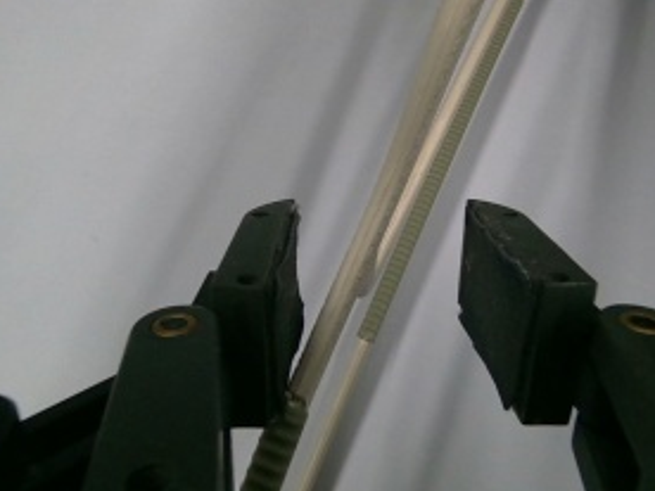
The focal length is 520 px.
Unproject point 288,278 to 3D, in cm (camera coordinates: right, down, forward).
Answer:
(-0.7, 0.6, 9.5)

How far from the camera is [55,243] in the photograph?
0.192 meters

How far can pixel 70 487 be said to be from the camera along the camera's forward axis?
66 millimetres

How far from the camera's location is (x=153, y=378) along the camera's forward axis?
6.4 centimetres

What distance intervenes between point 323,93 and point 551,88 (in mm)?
94

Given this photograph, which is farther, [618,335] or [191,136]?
[191,136]

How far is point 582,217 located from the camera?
187 mm

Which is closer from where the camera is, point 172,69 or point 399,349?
point 399,349

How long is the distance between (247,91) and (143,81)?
44mm

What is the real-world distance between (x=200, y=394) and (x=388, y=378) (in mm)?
116

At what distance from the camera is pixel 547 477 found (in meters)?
0.156

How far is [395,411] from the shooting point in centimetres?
16.5

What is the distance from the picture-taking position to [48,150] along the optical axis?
20.6 cm

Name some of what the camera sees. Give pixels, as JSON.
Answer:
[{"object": "slim pale wooden coat hanger", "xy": [404, 174]}]

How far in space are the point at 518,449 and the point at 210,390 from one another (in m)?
0.131

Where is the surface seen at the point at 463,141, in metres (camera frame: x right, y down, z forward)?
(0.054, -0.041, 0.201)

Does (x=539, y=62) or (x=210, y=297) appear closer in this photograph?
(x=210, y=297)

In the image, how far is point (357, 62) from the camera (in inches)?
8.52
